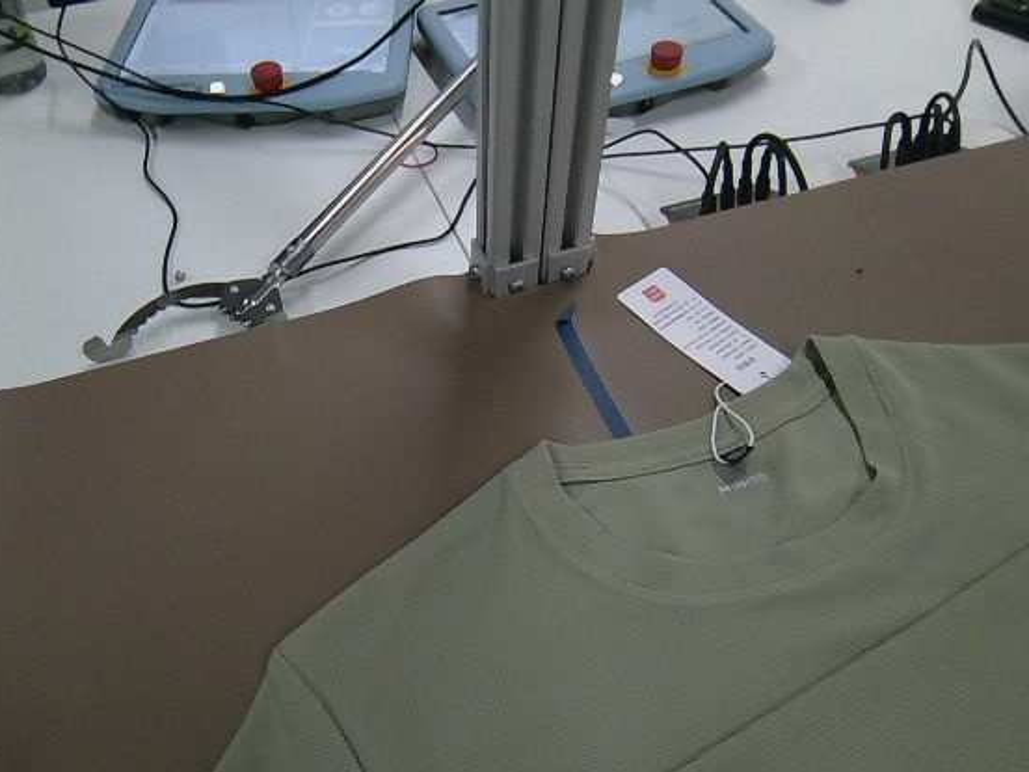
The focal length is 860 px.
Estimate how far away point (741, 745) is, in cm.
35.1
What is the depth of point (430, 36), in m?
0.847
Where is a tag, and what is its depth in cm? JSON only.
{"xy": [676, 311], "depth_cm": 50.1}
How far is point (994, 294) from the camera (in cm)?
50.0
